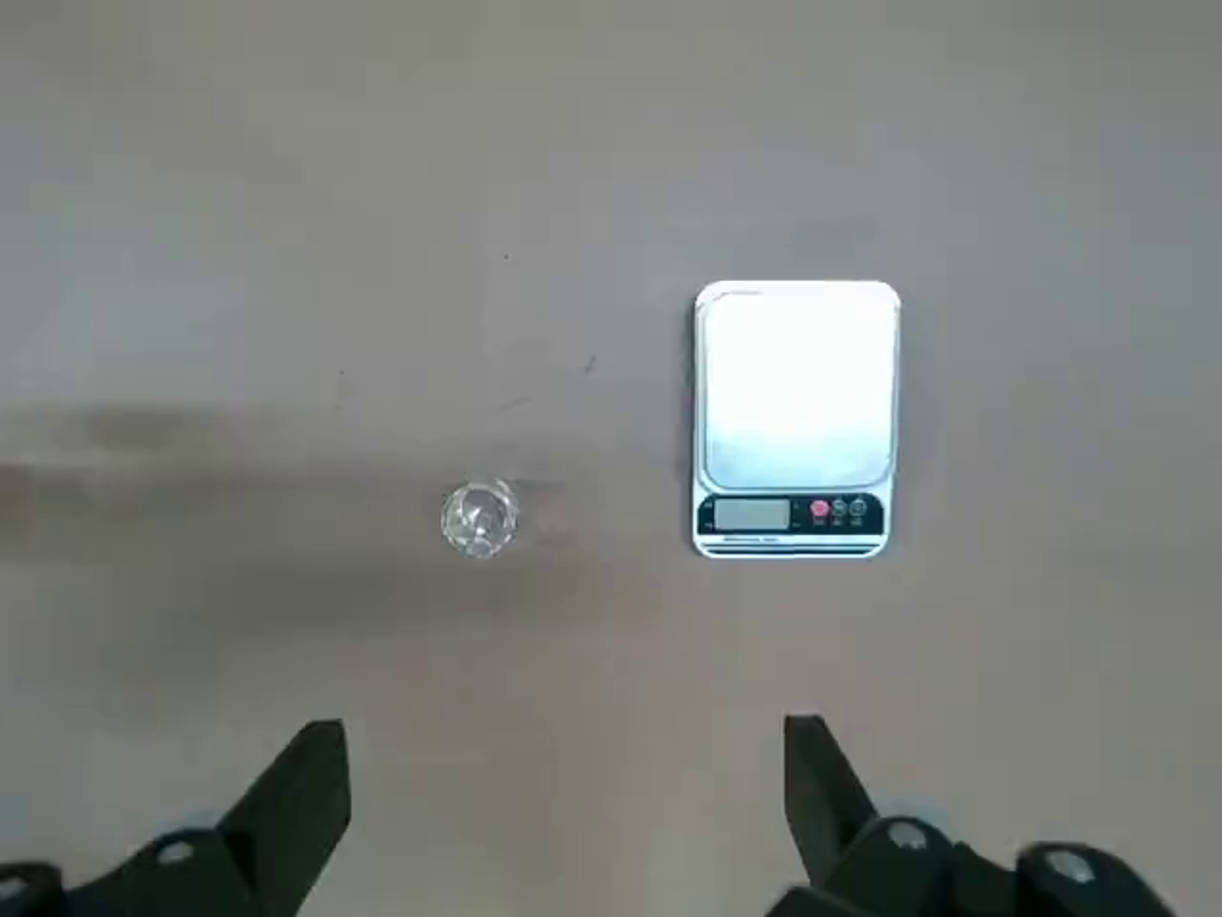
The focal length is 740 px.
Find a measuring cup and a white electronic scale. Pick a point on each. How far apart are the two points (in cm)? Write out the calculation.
Measuring cup: at (478, 518), depth ~ 56.9 cm
White electronic scale: at (799, 394), depth ~ 52.5 cm
Difference in the image plane ~ 25.3 cm
Depth difference = 56.9 - 52.5 = 4.4 cm
Total distance = sqrt(difference in the image plane**2 + depth difference**2) = sqrt(25.3**2 + 4.4**2) = 25.7 cm
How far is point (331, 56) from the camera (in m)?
0.53
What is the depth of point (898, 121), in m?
0.53
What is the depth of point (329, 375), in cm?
55.6
